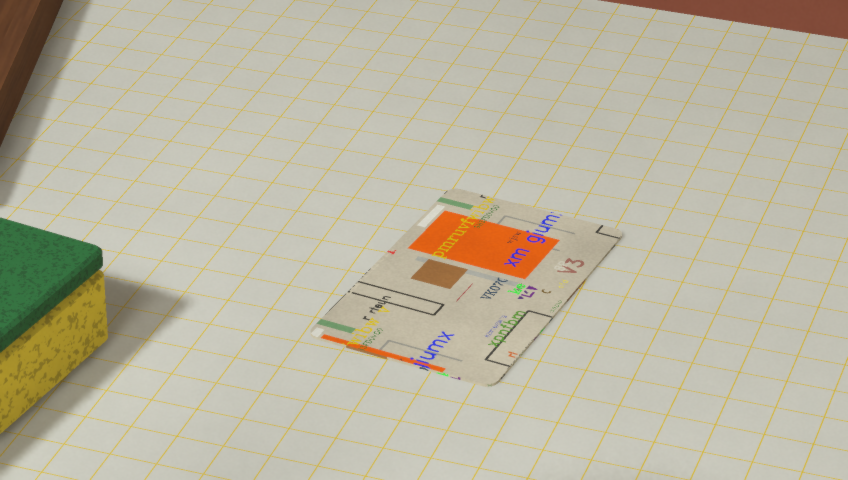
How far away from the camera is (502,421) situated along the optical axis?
69.2cm

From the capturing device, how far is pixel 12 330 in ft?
2.219

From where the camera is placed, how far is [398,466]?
676 millimetres

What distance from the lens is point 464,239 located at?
765 mm

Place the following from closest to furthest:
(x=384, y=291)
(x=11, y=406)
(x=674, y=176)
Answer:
1. (x=11, y=406)
2. (x=384, y=291)
3. (x=674, y=176)

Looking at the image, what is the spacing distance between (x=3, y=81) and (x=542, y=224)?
166 mm

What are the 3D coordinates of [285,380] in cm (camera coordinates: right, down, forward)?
(-3.5, 3.6, 70.7)

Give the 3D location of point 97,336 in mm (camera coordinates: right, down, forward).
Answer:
(-84, 25, 714)

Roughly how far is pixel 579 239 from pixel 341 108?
0.102 m

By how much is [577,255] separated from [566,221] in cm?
1.8

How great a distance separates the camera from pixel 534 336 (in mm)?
724

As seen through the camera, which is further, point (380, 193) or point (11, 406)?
point (380, 193)

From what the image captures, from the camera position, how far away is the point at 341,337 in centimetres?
72.3

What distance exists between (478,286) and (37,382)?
0.125 metres

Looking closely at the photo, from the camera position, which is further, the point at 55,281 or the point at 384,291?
the point at 384,291

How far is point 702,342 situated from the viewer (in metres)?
0.723

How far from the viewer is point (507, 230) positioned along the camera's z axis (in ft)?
2.525
